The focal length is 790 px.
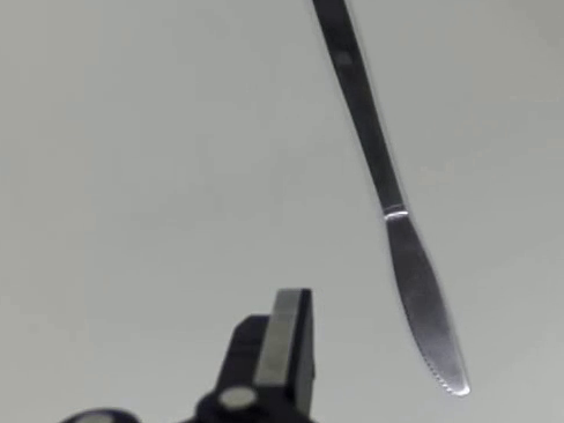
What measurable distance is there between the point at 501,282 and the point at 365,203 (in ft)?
0.220

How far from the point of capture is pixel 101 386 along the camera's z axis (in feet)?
1.179

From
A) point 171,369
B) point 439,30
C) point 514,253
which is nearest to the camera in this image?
point 439,30

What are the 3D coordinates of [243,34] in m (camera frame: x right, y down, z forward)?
(-0.014, -0.067, 0.304)

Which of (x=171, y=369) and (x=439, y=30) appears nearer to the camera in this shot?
(x=439, y=30)

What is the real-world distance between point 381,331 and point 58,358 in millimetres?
142

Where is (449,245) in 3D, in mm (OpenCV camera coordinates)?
(70, 14, 322)

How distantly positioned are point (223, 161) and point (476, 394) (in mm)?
150

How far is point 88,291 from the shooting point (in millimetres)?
345

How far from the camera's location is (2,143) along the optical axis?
328mm

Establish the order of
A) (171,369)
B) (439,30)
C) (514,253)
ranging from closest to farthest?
(439,30) → (514,253) → (171,369)

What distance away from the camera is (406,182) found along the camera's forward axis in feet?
1.036

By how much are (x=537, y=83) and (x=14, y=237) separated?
22.1 centimetres

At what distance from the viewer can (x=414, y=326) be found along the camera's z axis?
33.5 centimetres

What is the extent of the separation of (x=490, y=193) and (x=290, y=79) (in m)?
0.092

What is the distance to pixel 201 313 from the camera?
34.3cm

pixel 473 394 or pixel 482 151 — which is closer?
pixel 482 151

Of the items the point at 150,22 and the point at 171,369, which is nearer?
the point at 150,22

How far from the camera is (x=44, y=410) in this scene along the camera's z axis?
0.367 meters

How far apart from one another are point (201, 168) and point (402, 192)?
0.081m

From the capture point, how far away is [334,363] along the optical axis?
345 millimetres

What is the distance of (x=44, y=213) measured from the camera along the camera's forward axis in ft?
1.101

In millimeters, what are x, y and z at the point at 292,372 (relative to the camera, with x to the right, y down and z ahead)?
(2, 25, 125)
